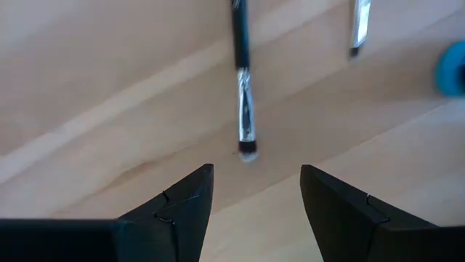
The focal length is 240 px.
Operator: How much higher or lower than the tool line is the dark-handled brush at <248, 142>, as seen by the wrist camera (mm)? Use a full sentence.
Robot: On the wrist cam picture, the dark-handled brush at <248, 142> is away from where the fingers aim, vertically, by 1 mm up.
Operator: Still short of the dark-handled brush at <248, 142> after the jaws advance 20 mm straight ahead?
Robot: Yes.
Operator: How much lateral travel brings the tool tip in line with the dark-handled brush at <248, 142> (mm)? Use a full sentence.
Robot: The TCP must translate sideways to align with the dark-handled brush at <248, 142>, by 2 mm left.
